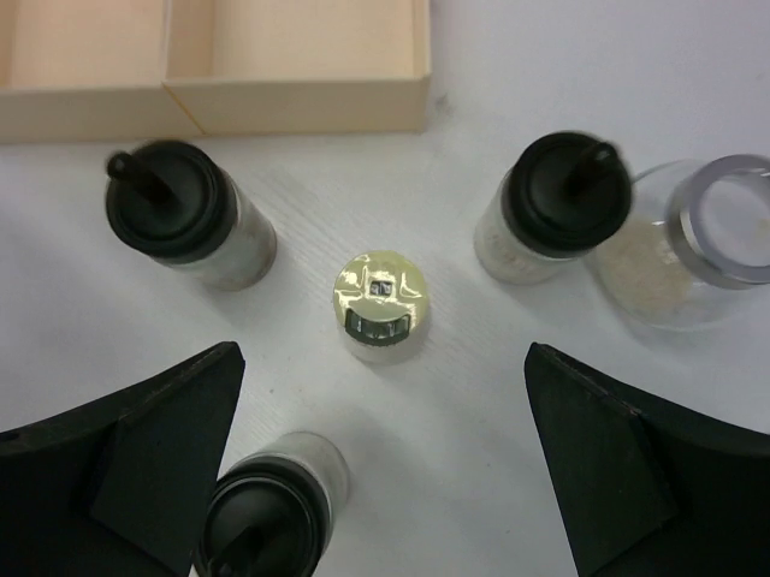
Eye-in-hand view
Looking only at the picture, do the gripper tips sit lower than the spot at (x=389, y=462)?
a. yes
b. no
b
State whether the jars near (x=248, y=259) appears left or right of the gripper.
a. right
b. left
b
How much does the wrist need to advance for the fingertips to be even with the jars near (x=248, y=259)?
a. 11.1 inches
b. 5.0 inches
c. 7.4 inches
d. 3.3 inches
b
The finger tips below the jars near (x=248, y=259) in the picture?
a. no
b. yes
b
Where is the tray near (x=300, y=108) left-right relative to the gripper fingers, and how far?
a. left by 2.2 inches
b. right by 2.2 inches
a
